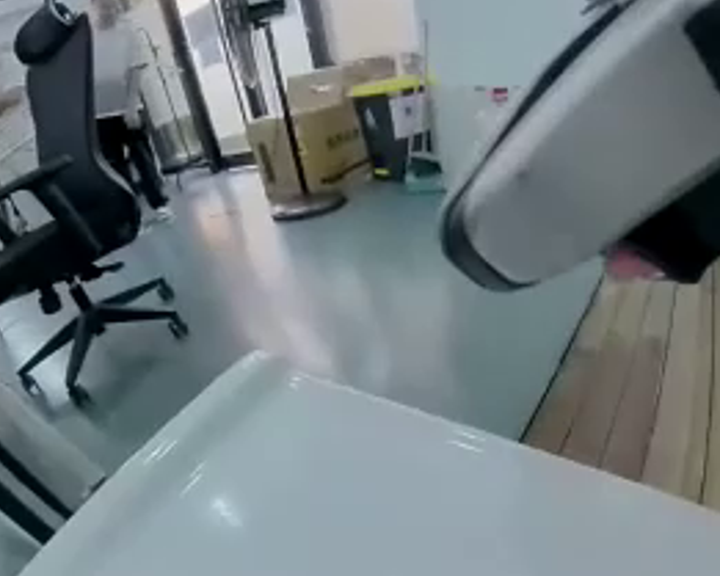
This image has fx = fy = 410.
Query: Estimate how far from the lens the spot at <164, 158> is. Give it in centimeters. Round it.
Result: 469 centimeters
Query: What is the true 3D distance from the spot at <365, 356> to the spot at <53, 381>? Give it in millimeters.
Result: 1159 millimeters
